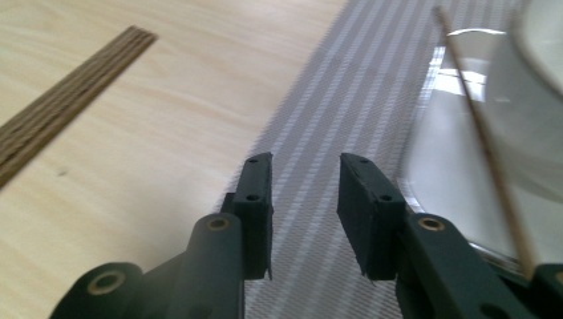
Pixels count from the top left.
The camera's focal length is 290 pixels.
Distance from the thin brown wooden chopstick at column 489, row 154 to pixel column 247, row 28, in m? Looks like 0.19 metres.
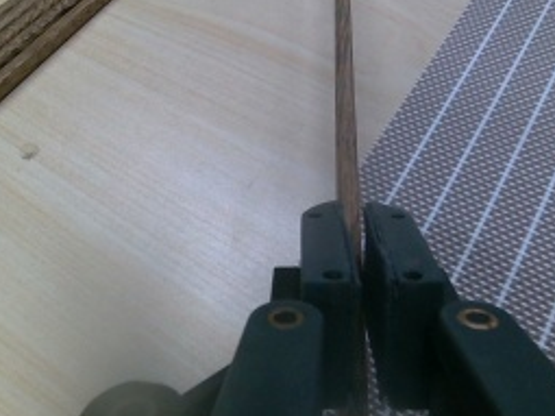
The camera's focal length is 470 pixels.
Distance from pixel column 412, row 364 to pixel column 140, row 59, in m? Looks like 0.14 metres.
